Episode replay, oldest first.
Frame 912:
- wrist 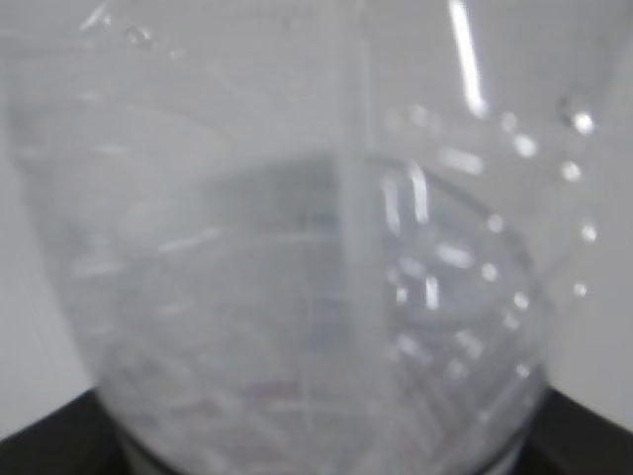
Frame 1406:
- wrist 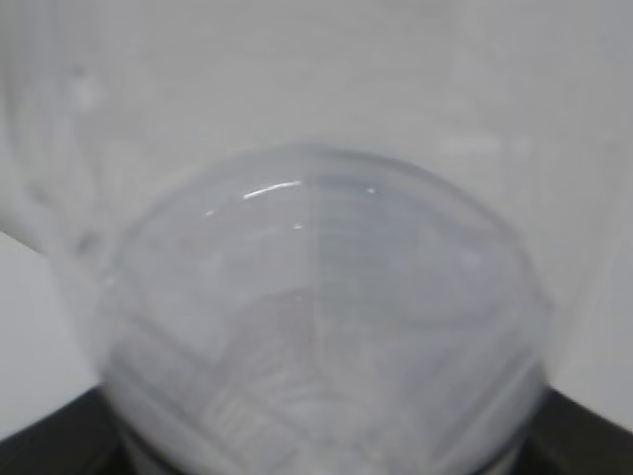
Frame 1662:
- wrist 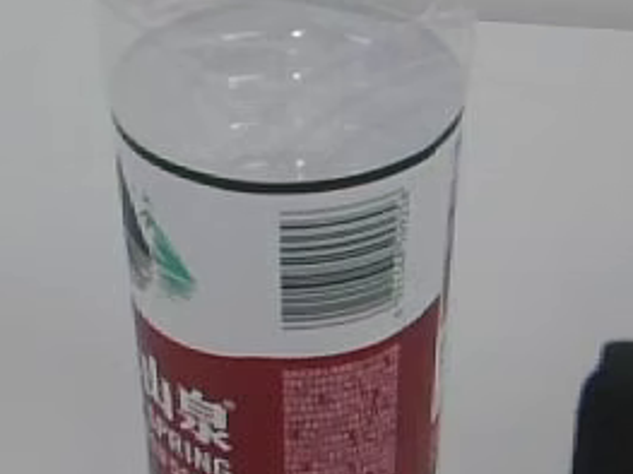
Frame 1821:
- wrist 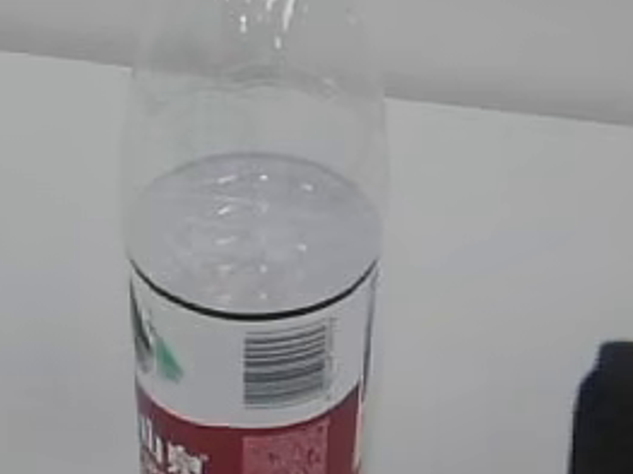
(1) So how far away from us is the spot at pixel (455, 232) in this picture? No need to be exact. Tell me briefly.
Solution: The spot at pixel (455, 232) sits about 20 inches away.
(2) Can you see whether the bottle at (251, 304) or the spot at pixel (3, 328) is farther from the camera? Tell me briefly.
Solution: The spot at pixel (3, 328), I'd say.
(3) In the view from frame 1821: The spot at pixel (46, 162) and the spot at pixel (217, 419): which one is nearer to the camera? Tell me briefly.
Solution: The spot at pixel (217, 419) is closer.
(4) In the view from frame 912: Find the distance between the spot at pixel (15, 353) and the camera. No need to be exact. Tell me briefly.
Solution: It's about 12 inches away.
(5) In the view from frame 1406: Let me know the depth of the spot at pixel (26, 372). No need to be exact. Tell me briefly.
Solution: Maybe 15 inches.
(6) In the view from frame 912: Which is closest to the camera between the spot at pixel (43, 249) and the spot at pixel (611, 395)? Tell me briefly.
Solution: That's the spot at pixel (611, 395).
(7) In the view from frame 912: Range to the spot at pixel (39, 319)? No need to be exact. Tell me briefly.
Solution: Close to 13 inches.
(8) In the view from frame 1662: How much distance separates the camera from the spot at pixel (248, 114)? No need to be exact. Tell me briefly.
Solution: It's about 7 inches away.
